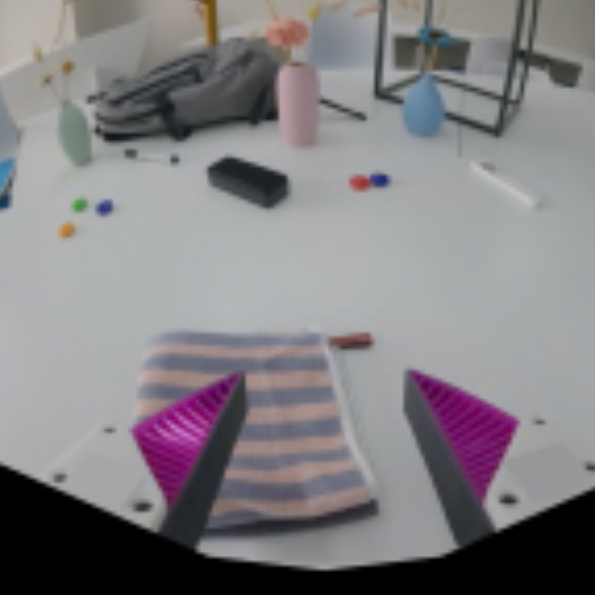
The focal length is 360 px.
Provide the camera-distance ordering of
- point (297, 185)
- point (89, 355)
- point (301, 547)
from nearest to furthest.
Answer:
point (301, 547) < point (89, 355) < point (297, 185)

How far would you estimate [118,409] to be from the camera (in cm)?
30.2

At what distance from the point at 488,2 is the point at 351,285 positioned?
9.872 ft

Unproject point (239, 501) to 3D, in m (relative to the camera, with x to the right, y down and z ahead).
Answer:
(-0.043, 0.146, 0.226)

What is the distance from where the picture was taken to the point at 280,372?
1.043ft

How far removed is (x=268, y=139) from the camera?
66.9cm

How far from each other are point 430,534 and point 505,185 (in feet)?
1.736

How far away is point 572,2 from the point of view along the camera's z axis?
164.1cm

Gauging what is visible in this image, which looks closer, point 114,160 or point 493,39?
point 114,160

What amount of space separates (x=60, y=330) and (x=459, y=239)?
51.6 centimetres

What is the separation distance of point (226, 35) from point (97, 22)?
1.227m

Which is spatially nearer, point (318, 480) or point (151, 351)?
point (318, 480)

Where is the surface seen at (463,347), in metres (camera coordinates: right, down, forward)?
(0.163, 0.054, 0.334)

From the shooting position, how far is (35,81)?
112.4 cm

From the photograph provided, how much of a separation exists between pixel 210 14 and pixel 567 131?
48.59 inches

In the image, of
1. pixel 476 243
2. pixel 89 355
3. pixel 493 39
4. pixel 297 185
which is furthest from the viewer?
pixel 493 39

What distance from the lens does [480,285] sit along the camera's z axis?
0.387 meters

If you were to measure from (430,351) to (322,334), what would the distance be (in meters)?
0.106

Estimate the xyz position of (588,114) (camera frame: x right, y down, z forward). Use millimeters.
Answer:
(1085, -635, 890)

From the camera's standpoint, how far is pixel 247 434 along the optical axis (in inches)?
10.93

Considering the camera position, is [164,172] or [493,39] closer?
[164,172]

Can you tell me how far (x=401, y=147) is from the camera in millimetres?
630

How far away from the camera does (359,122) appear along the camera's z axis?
2.348ft
